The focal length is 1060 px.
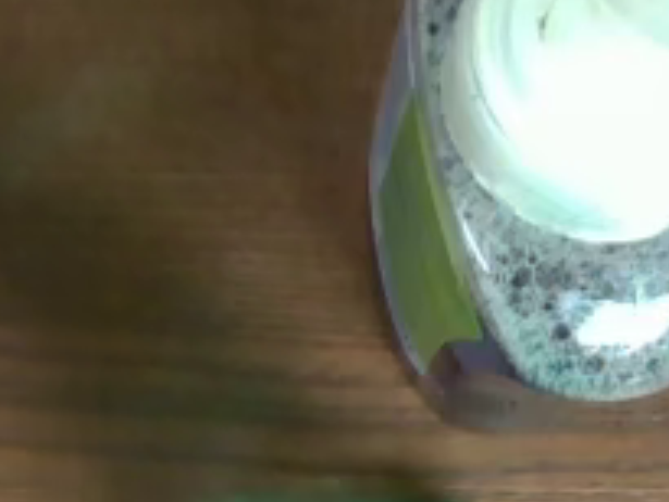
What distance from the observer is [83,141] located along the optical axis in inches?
9.97

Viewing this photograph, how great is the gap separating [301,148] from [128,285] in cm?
5.2

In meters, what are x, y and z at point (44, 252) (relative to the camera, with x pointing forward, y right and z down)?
(0.247, -0.068, 0.000)

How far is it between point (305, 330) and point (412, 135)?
9.1cm

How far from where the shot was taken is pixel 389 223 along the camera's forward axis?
0.20 meters

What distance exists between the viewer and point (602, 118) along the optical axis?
12.2 centimetres

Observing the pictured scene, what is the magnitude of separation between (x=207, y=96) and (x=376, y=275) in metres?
0.06

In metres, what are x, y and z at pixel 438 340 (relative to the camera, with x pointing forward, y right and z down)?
(0.188, 0.018, 0.016)

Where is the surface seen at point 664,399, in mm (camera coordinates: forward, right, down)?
(246, 76, 34)

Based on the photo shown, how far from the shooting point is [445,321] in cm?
17.4

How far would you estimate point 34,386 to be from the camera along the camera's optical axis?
0.24 metres

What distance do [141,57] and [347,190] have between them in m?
0.06

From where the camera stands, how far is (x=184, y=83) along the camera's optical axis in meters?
0.26

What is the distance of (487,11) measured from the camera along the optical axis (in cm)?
13.1

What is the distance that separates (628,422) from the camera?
245mm

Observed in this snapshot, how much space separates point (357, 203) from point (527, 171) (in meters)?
0.12

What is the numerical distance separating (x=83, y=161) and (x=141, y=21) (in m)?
0.04

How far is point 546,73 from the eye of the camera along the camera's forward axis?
12.4 cm
